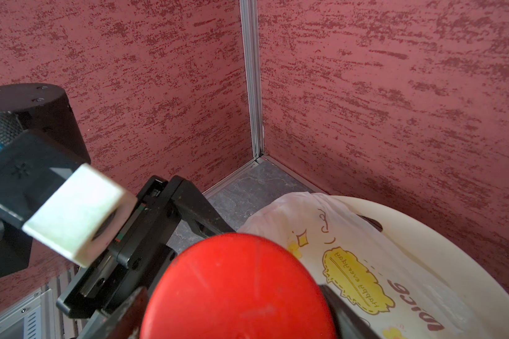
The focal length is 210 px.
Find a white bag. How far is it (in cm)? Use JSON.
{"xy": [413, 311], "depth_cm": 25.2}
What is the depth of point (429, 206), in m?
0.437
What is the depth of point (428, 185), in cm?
42.0
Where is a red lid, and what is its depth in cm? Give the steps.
Pixel: (238, 312)
Edges: (149, 302), (325, 302)
Apparent size = 325 - 149 = 176 px
Real size ~ 5.8 cm
Distance = focal length * real size / apparent size = 210 * 5.8 / 176 = 6.9 cm
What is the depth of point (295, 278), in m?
0.070
